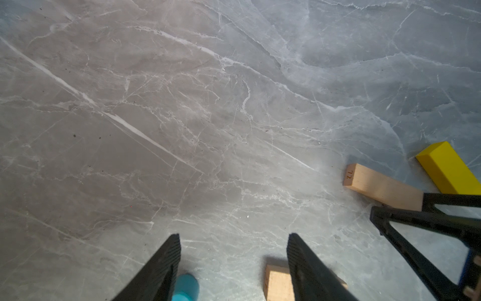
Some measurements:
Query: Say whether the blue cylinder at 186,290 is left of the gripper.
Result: Yep.
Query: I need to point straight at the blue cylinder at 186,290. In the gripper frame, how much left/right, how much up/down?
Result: Left by 4.0 cm; down by 7.9 cm.
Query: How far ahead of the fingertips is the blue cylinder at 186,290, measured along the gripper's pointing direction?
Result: About 1.7 cm.
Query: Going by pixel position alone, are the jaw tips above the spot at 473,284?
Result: Yep.
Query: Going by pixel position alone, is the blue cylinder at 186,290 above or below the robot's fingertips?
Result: Below.
